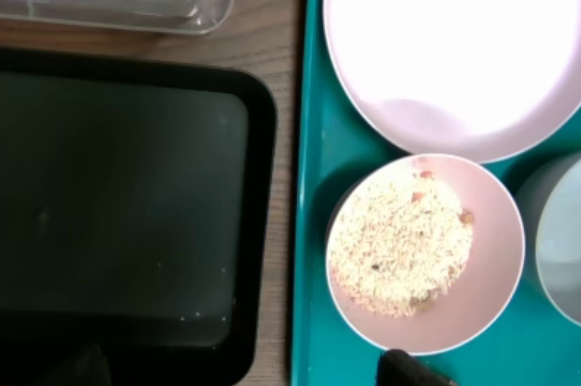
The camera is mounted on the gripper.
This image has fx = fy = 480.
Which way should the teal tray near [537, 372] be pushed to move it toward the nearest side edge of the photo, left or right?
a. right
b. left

a. right

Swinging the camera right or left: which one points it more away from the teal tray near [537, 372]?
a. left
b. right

a. left

